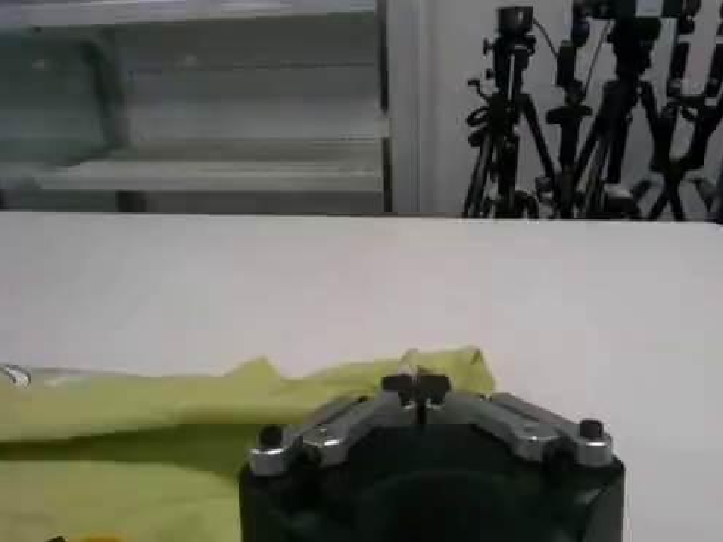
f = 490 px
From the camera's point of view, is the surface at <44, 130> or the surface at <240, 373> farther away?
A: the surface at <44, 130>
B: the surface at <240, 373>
A
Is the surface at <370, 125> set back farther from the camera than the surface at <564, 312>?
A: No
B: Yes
B
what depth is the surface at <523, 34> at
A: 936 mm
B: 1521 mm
A
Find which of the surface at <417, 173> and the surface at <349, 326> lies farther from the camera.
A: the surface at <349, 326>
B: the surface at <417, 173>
B
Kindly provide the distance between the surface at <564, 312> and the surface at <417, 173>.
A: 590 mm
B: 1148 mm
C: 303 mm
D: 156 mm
B
